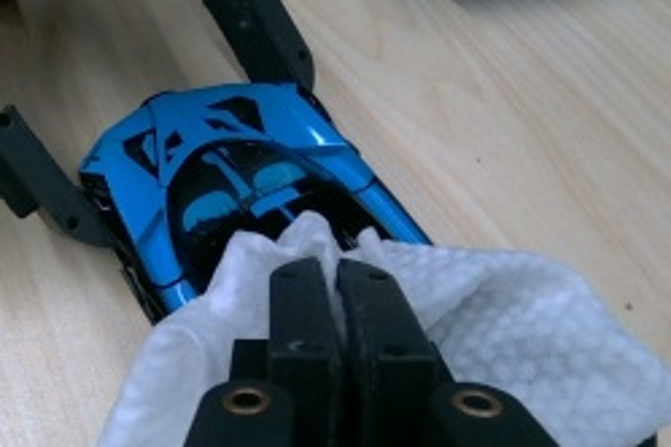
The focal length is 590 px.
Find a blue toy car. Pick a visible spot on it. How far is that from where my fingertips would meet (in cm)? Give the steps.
Where the fingertips would meet: at (315, 298), depth: about 11.2 cm
Blue toy car: at (227, 157), depth: about 15.0 cm
Forward = object depth - fingertip depth = 15.0 - 11.2 = 3.8 cm
Right of the fingertips: about -1.9 cm
Down from the fingertips: about -3.4 cm
Distance = sqrt(forward^2 + right^2 + down^2) = sqrt(3.8^2 + (-1.9)^2 + (-3.4)^2) = 5.4 cm
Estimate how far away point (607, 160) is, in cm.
18.3
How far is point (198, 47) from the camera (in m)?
0.205
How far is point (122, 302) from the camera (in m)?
0.153
